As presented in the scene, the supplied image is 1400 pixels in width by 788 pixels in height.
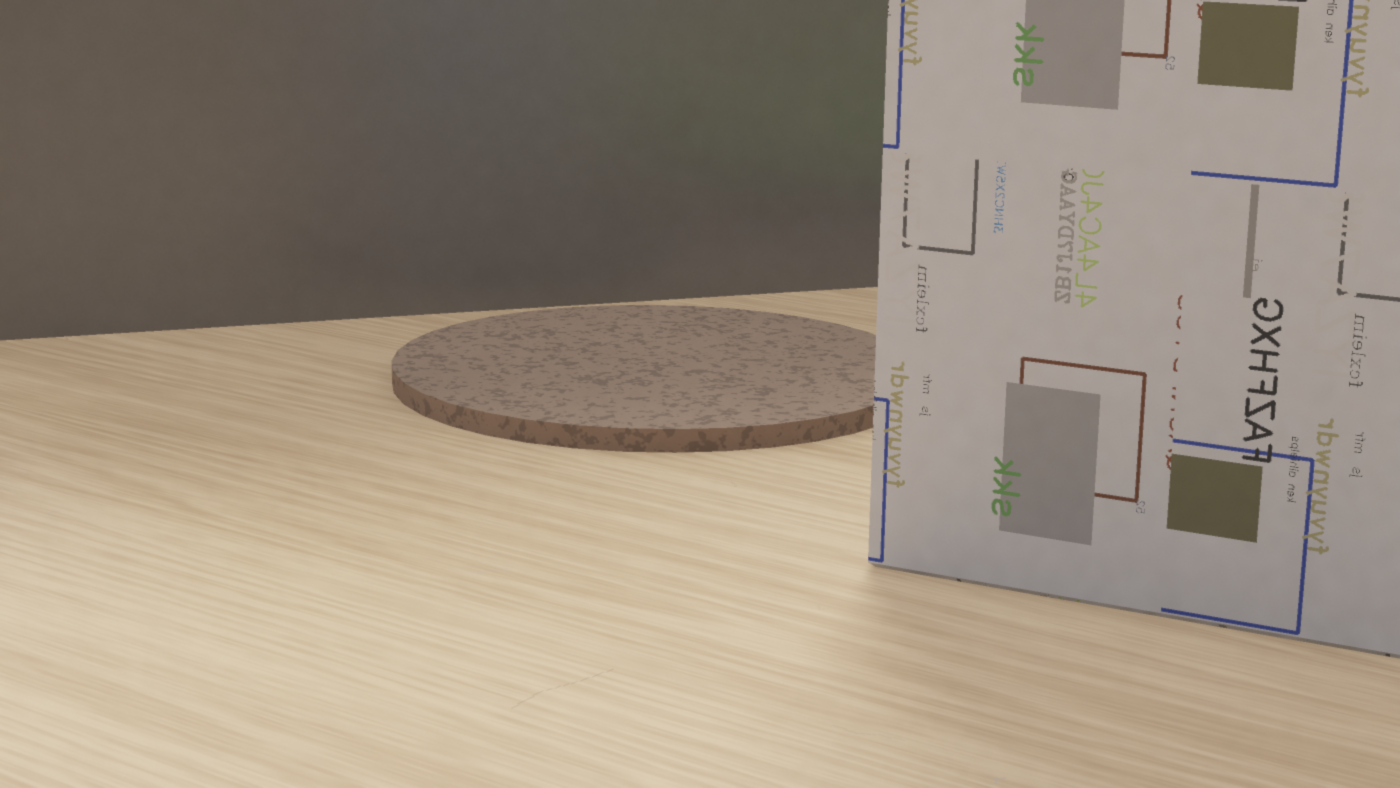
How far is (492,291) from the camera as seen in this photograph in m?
0.486

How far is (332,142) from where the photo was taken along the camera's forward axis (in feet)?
1.530

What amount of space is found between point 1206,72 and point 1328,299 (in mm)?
32

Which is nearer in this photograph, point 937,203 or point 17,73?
point 937,203

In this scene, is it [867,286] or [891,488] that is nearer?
[891,488]

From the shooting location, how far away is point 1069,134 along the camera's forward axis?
300 millimetres

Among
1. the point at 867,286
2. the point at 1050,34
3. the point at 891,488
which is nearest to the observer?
the point at 1050,34

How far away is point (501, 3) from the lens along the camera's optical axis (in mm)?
472

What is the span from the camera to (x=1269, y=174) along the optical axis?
290 millimetres

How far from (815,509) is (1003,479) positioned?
4.6 centimetres

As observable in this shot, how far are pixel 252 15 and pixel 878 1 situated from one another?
13.4 cm

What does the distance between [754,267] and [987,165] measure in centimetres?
20.1

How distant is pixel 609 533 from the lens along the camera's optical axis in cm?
34.1

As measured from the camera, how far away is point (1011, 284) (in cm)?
30.8

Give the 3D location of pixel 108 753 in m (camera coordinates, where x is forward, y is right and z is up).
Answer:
(0.260, -0.066, -0.040)

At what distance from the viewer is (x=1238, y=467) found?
0.982 ft

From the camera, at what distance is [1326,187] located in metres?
0.287

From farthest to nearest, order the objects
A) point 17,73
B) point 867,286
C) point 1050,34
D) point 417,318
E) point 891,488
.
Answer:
point 867,286
point 417,318
point 17,73
point 891,488
point 1050,34

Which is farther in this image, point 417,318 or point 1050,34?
point 417,318

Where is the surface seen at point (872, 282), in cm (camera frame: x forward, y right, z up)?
(51.6, 3.8, 2.5)

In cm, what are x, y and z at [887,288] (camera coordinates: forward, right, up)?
(31.7, 2.5, 1.4)

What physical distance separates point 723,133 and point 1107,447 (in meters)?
0.204

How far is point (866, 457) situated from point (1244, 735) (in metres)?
0.121
